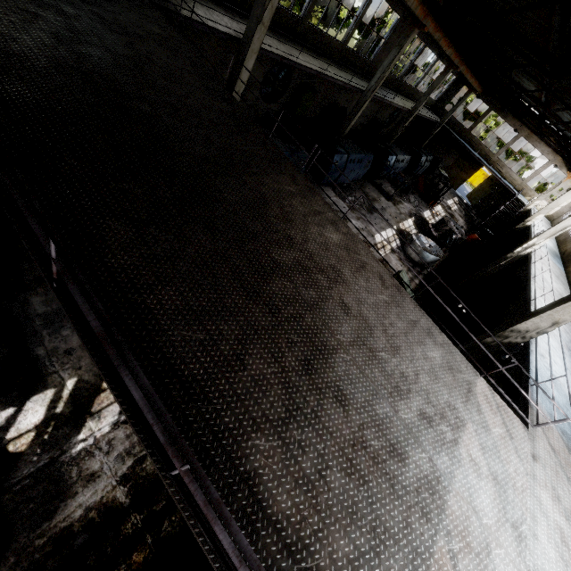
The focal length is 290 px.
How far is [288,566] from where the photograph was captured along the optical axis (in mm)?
2211

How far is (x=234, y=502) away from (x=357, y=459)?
140 centimetres

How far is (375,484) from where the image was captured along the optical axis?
9.76 feet

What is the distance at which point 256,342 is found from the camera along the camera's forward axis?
3219 mm

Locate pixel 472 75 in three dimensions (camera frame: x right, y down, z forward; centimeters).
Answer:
(1618, -1819, 2472)

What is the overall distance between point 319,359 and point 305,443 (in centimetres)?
100

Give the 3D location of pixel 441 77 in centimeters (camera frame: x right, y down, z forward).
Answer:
(1180, -1579, 2164)

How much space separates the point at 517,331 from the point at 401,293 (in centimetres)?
448

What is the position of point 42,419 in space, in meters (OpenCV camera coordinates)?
(-4.24, 2.34, 4.98)

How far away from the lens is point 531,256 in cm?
1423

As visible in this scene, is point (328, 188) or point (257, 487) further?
point (328, 188)

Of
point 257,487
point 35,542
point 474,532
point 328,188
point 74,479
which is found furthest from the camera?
point 328,188

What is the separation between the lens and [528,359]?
22.6 feet

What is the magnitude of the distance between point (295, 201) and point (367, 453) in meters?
4.22

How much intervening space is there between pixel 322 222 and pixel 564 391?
7.16 m

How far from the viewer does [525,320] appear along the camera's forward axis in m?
7.39

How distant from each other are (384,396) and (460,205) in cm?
3489

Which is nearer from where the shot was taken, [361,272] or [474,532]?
[474,532]

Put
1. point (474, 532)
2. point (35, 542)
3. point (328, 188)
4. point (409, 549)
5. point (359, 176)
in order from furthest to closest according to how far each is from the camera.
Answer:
1. point (359, 176)
2. point (328, 188)
3. point (35, 542)
4. point (474, 532)
5. point (409, 549)

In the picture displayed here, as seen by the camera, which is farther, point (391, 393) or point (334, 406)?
point (391, 393)

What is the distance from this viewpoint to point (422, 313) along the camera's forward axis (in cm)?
548

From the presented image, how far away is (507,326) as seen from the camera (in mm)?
7777

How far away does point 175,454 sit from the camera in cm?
191
